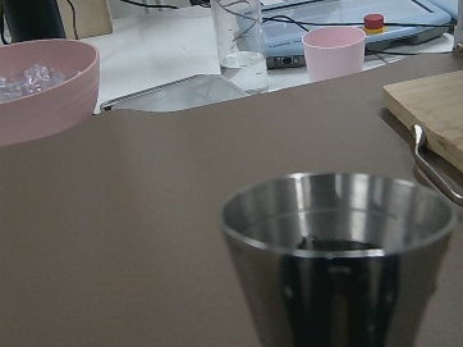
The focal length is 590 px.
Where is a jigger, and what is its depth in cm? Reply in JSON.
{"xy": [330, 274], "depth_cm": 12.8}
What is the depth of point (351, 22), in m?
0.91
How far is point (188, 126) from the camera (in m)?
0.48
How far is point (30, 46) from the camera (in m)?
0.74
